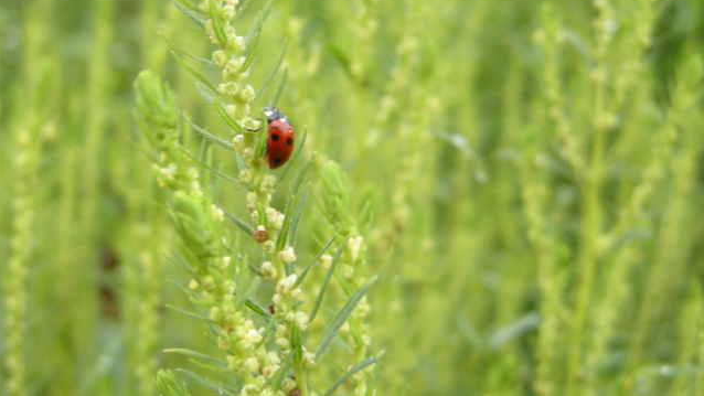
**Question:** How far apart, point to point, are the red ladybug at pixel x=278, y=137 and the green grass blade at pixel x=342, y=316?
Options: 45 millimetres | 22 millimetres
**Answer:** 22 millimetres

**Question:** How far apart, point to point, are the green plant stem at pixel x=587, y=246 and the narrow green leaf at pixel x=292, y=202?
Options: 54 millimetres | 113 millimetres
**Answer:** 113 millimetres

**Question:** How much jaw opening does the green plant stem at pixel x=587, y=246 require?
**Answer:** 3 millimetres

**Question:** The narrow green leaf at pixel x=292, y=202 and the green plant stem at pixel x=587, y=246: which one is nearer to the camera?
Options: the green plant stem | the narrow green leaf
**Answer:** the narrow green leaf

